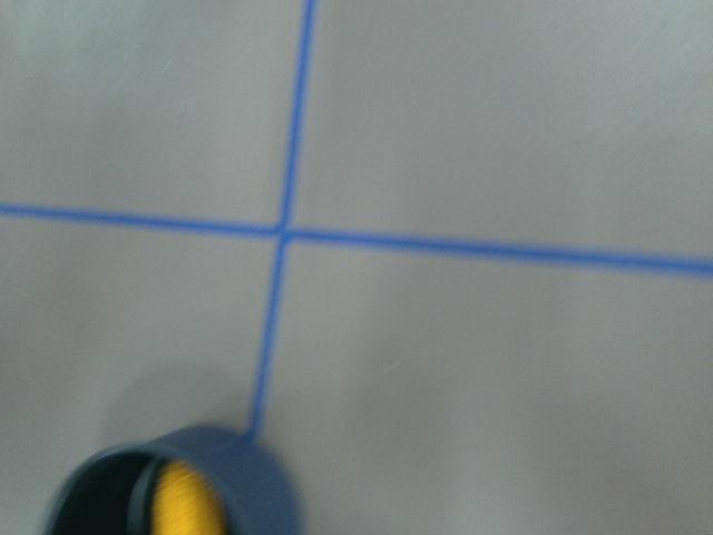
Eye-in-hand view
Query: Depth estimate for the surface at (544, 308), please. Give it in millimetres. Digits only.
Result: 360
Query: Depth estimate for the surface at (599, 302), please. Give it in millimetres. Digits only.
Result: 353
Query: Depth estimate for the surface at (448, 321), please. Give it in millimetres. Digits only.
Result: 373
Query: Depth estimate for the surface at (601, 254), please. Give it in millimetres. Digits only.
Result: 356
